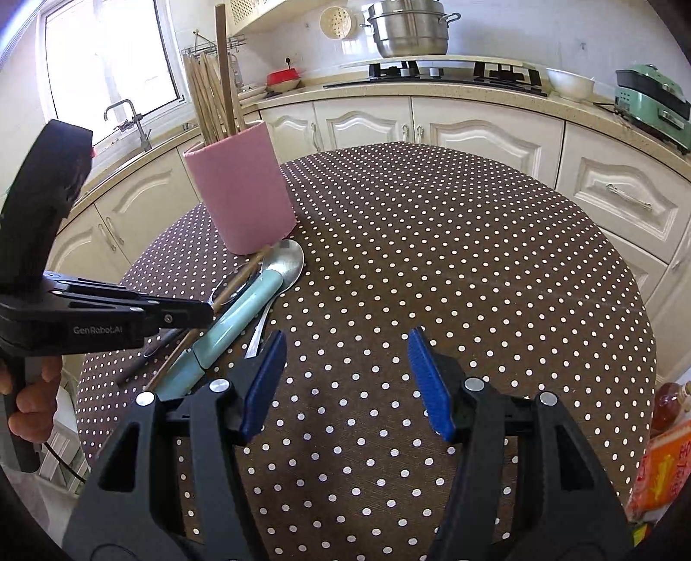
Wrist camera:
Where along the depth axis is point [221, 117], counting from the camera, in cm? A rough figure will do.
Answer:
22cm
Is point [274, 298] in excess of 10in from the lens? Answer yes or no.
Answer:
no
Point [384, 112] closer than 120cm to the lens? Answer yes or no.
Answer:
yes
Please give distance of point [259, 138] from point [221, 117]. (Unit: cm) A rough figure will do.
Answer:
7cm
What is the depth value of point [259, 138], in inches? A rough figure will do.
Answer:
8in
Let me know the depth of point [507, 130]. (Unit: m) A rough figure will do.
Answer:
0.47m
